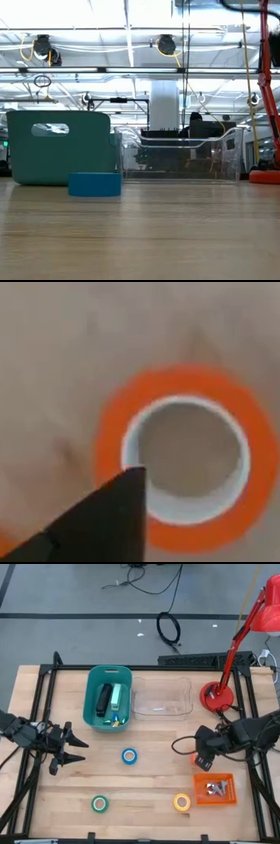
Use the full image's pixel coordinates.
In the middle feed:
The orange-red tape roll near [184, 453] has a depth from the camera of 199 millimetres.
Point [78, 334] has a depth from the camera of 201 millimetres.
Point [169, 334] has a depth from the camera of 195 millimetres.
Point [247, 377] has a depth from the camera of 191 millimetres.
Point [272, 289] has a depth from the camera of 186 millimetres.
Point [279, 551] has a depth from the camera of 195 millimetres.
